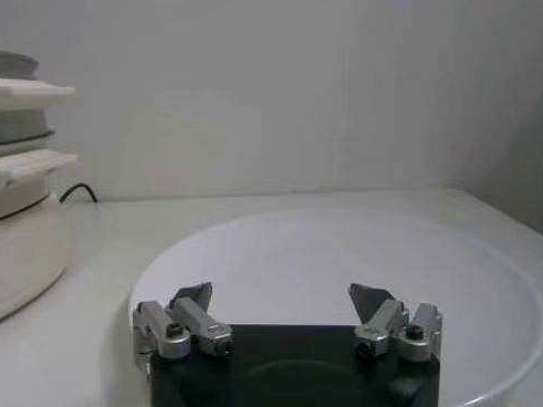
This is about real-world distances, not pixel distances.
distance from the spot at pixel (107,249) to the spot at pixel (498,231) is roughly 19 in
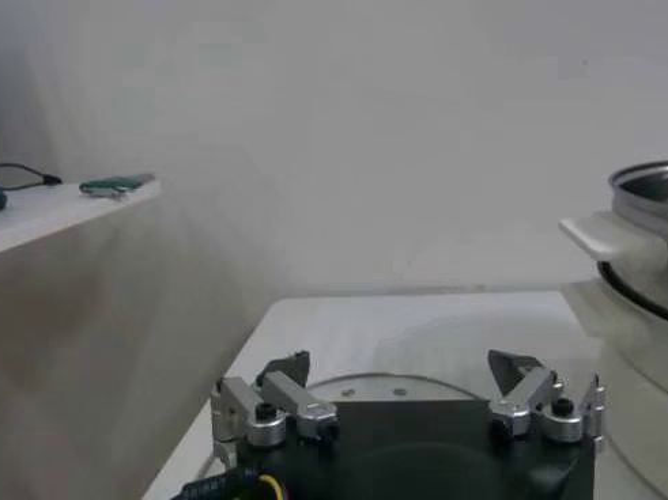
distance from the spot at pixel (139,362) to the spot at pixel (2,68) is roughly 20 in
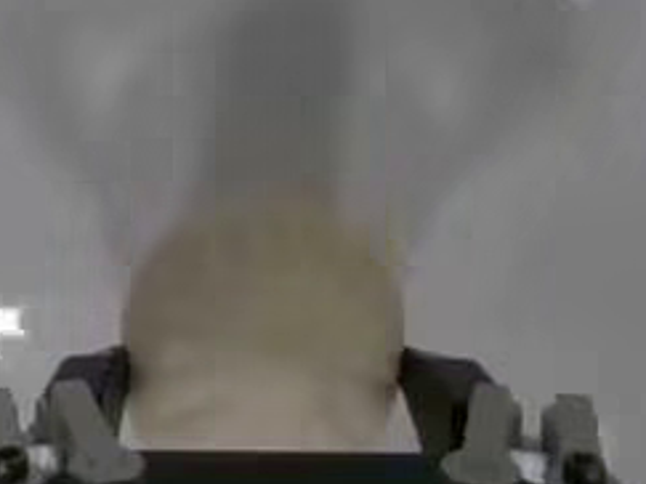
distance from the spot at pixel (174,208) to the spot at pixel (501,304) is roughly 5 in
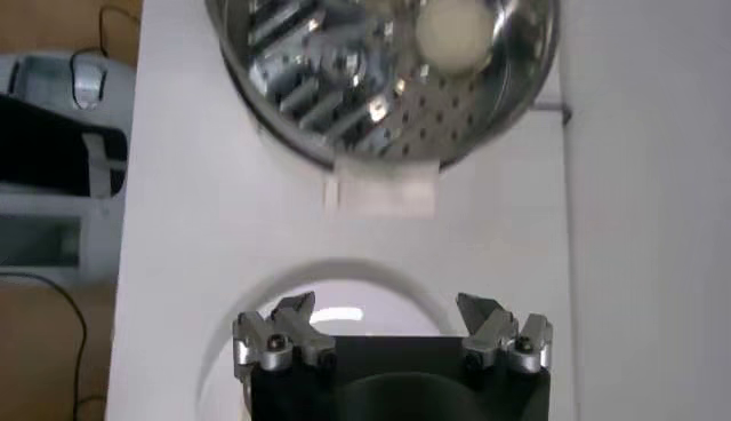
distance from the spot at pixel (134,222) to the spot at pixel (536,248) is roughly 21 in
